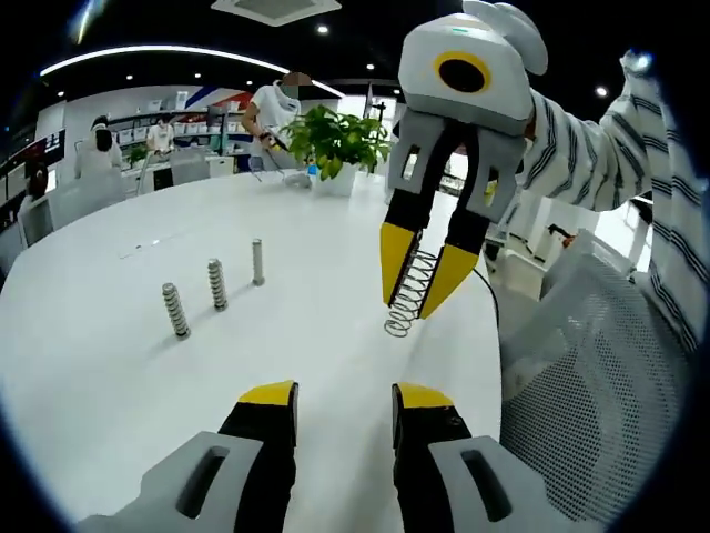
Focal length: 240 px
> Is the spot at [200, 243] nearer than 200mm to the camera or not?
No.
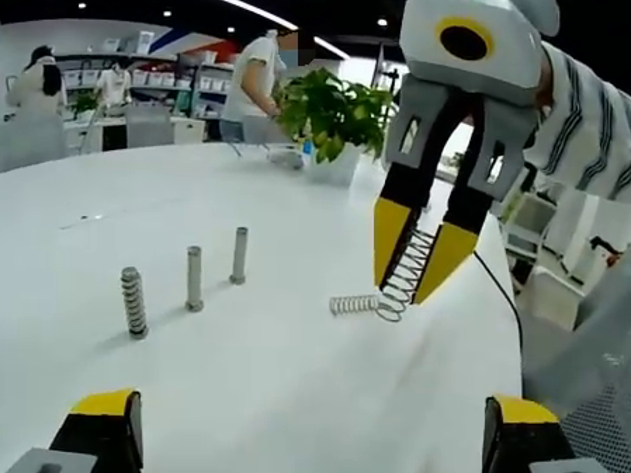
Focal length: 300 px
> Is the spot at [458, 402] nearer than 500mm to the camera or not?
Yes.
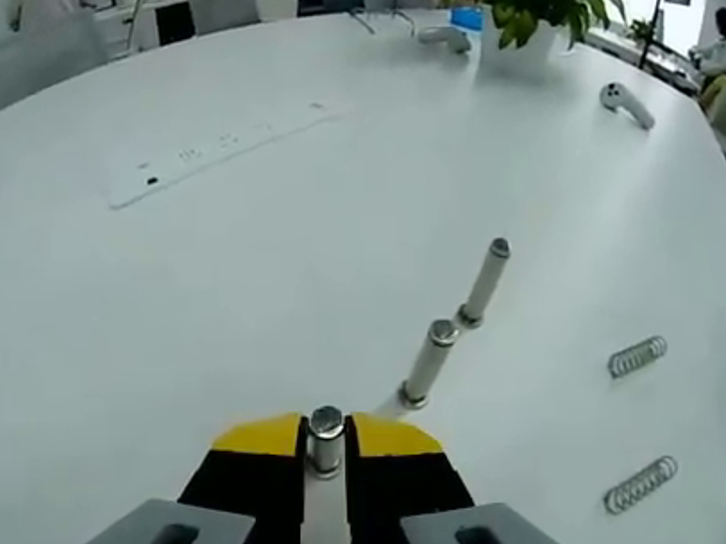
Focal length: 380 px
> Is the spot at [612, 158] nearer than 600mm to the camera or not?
Yes.
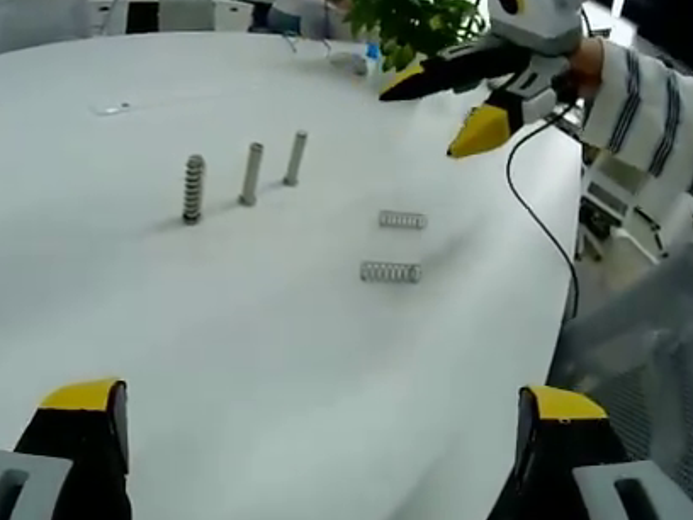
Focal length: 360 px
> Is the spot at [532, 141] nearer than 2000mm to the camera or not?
Yes.
